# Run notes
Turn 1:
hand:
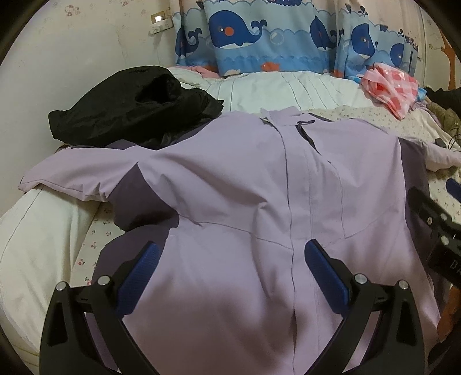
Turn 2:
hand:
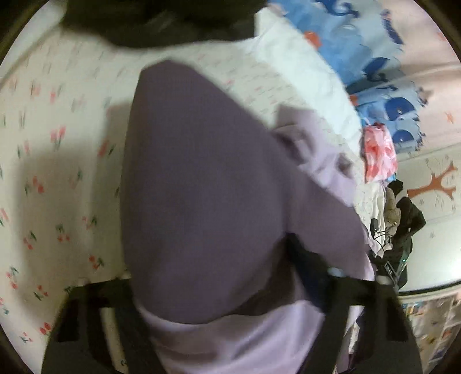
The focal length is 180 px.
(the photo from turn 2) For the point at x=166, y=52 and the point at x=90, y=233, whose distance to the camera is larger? point at x=166, y=52
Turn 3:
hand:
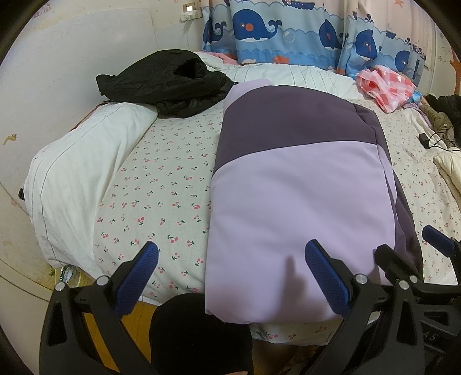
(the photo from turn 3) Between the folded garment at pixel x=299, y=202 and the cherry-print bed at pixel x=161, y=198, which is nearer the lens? folded garment
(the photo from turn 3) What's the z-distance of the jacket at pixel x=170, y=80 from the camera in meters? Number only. 0.517
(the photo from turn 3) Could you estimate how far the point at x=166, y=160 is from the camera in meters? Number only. 0.439
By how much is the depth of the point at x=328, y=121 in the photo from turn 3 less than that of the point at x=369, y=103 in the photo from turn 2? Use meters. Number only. 0.423
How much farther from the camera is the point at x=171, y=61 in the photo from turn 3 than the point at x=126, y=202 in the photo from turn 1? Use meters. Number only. 0.340
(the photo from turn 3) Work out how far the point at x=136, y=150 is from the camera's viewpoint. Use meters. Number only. 0.475
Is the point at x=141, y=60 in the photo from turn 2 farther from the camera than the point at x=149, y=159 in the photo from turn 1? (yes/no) no
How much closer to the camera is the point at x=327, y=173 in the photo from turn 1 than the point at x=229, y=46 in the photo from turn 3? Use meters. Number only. 0.653
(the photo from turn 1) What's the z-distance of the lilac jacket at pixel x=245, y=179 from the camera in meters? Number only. 0.202
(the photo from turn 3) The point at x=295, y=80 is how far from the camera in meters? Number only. 0.718
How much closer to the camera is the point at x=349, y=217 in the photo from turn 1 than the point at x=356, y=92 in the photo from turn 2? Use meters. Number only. 0.455
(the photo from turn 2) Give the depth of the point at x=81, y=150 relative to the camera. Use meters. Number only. 0.088
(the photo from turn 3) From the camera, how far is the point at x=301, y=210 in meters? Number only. 0.141
